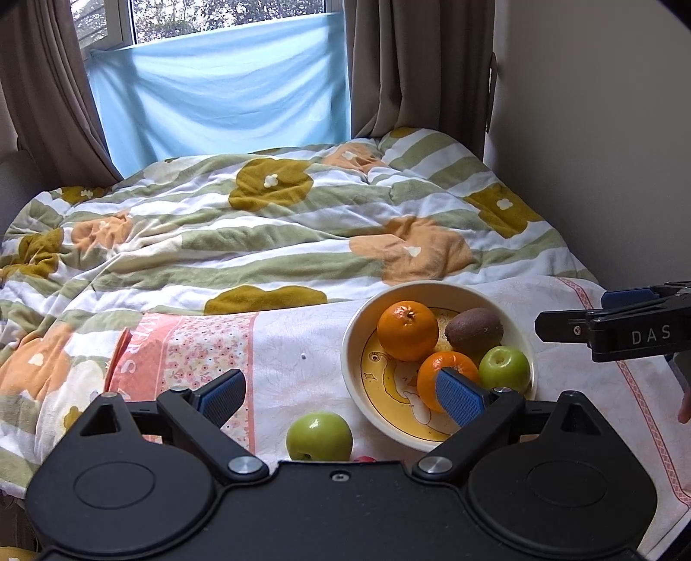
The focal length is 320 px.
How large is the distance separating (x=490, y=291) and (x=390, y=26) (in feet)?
3.339

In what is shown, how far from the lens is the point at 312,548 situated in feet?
0.133

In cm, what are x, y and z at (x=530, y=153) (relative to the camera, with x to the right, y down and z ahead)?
(71.8, -55.5, 97.5)

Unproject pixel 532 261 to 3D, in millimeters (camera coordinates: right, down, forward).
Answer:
(448, -90, 653)

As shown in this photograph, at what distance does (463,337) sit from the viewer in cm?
30.4

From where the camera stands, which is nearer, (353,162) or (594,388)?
(594,388)

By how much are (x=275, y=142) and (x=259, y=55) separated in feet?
1.395

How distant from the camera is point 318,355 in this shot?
337 mm

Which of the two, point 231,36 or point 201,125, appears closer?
point 231,36

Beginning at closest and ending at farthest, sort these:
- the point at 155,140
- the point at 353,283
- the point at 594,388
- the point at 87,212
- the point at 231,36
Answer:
the point at 594,388 < the point at 353,283 < the point at 87,212 < the point at 231,36 < the point at 155,140

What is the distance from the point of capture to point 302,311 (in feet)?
1.295

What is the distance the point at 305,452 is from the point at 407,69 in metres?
1.185

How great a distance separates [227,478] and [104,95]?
5.494 feet

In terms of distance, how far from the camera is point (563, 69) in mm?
649

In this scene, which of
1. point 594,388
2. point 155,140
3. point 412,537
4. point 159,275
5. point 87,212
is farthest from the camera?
point 155,140

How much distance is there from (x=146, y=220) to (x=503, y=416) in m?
1.018

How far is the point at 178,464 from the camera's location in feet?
0.187

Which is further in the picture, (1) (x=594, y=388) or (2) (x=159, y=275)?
(2) (x=159, y=275)

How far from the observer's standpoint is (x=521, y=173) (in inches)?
41.82

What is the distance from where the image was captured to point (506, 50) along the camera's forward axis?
866mm

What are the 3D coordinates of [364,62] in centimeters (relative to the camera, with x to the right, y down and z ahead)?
(8.7, -87.1, 94.3)

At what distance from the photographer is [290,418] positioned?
287mm

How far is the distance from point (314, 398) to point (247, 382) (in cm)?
7.3
